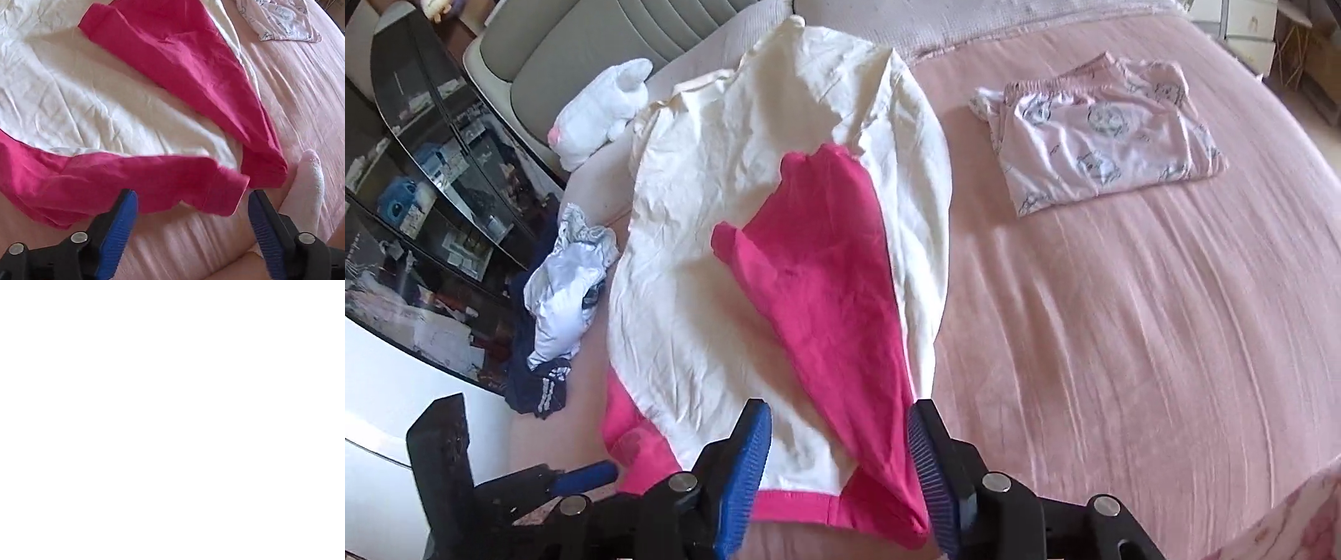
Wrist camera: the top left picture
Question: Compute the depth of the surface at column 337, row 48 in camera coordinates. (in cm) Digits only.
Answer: 49.7

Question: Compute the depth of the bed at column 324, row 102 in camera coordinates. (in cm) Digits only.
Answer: 37.5

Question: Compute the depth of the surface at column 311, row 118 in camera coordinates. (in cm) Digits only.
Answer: 34.7

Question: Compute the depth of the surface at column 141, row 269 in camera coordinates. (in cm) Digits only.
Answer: 20.4

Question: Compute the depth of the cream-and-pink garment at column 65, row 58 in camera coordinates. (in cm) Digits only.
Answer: 26.5

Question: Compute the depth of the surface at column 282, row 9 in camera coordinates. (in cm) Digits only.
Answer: 42.5

